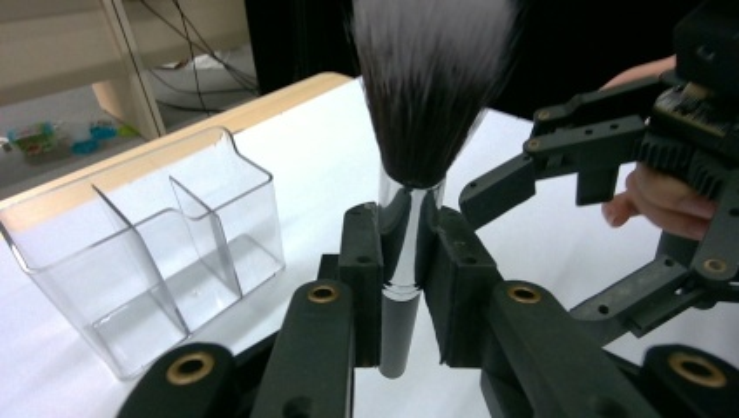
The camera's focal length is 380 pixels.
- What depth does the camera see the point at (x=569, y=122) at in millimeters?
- Around 184 mm.
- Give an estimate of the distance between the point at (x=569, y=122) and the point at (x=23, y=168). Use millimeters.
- Around 1985 mm.
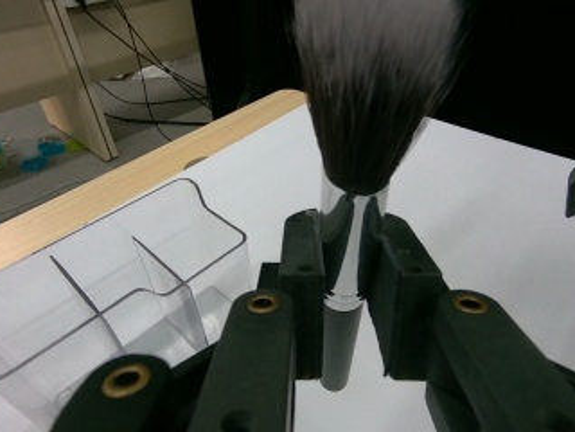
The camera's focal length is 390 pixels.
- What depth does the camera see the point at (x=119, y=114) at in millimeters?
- Around 2023 mm.
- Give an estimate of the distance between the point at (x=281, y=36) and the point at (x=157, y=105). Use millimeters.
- Around 1020 mm.
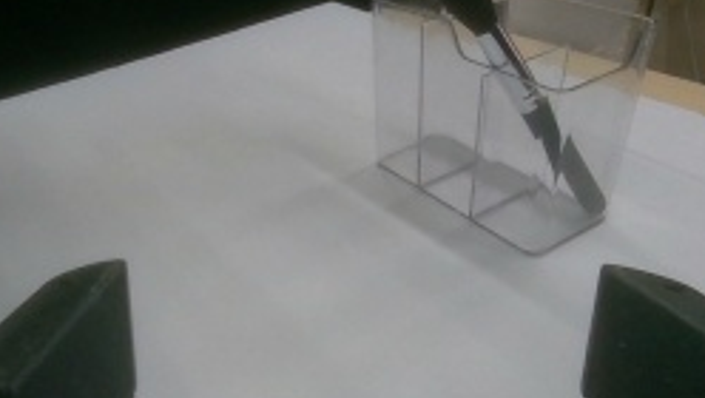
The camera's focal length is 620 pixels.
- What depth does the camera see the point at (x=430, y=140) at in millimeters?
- Around 339 mm.
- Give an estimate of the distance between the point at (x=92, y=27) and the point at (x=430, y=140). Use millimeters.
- Around 924 mm.
